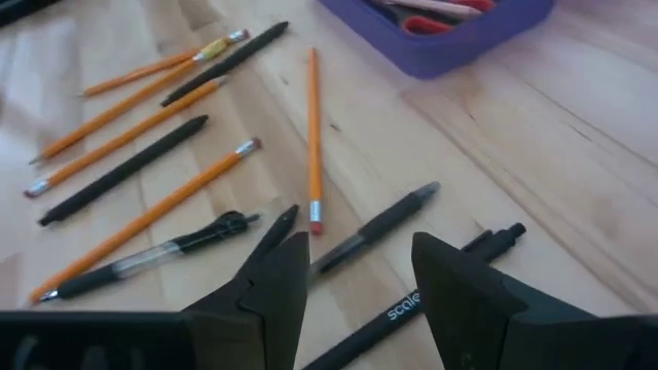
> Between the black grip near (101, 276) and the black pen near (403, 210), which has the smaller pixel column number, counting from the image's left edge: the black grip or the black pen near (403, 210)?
the black grip
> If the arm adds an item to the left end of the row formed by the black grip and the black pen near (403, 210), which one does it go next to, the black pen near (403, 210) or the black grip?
the black grip
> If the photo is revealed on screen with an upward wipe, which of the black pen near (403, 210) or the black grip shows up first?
the black grip
